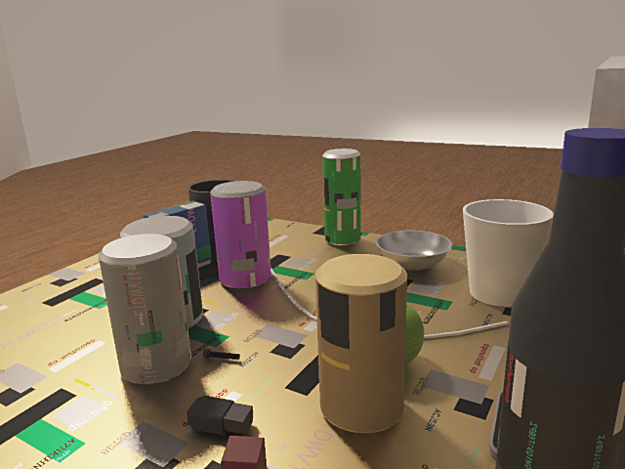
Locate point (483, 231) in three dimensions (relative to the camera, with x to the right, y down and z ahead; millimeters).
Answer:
(176, -3, 550)

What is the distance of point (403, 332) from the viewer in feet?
1.253

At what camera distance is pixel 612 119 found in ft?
4.713

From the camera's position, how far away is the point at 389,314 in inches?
14.25

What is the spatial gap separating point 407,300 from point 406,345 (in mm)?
155

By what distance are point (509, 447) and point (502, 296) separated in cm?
29.4

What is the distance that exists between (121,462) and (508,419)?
0.869ft

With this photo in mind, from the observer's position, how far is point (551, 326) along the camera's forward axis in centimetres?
25.9

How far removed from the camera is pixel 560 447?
27.4 cm

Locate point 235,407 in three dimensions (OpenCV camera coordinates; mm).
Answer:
(-59, 134, 403)

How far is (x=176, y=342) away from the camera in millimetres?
456

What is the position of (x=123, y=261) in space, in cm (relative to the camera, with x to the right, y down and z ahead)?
(-15.3, 2.2, 41.6)

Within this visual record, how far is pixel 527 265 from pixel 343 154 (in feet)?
0.918

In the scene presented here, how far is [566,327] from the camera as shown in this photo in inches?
10.03

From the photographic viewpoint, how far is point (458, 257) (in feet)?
2.329

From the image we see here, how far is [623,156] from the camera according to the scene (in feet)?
0.775
